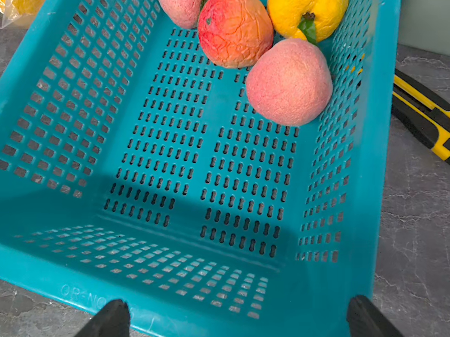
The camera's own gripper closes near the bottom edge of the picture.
Which is nearer to the fingertips of the gripper, the peach seen at (289,88) or the teal basket seen at (123,185)? Answer in JSON. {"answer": "peach"}
